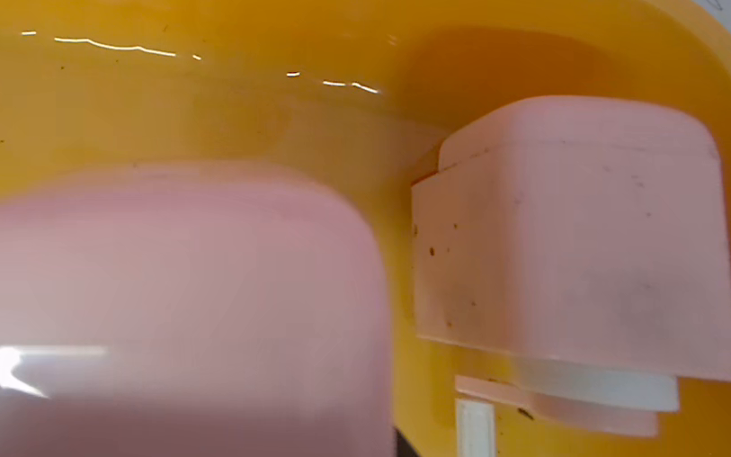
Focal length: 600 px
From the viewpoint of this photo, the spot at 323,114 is 24.3 cm away.
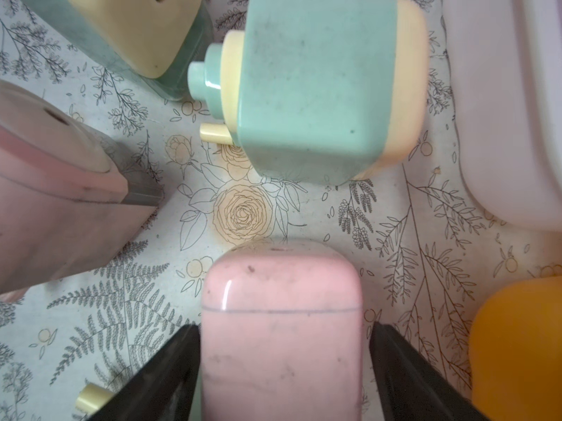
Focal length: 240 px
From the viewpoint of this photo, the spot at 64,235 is 9.7 cm away.
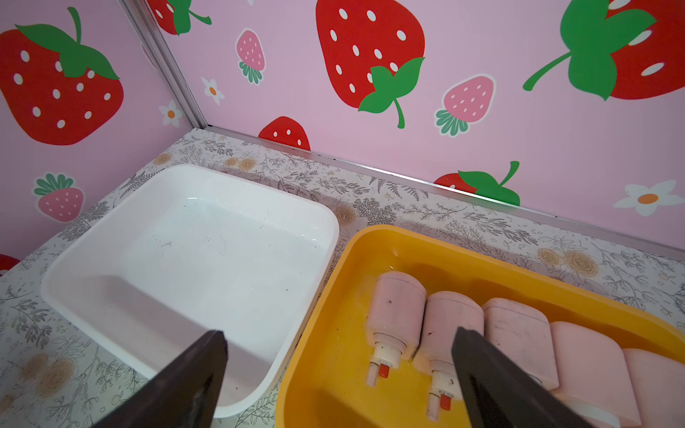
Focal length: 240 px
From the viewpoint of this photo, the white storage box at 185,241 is 41.7 cm away.
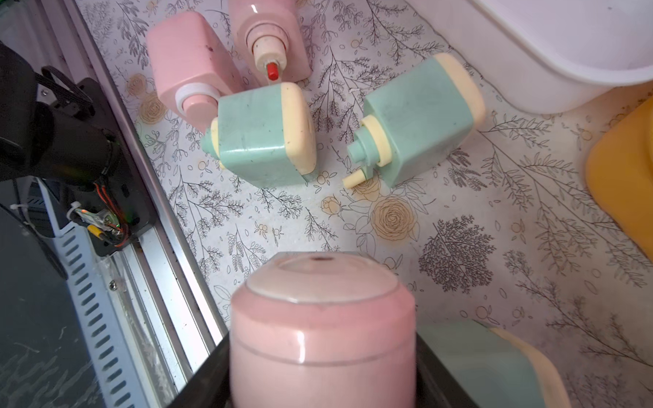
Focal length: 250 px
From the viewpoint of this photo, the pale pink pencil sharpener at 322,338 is 5.9 cm away.
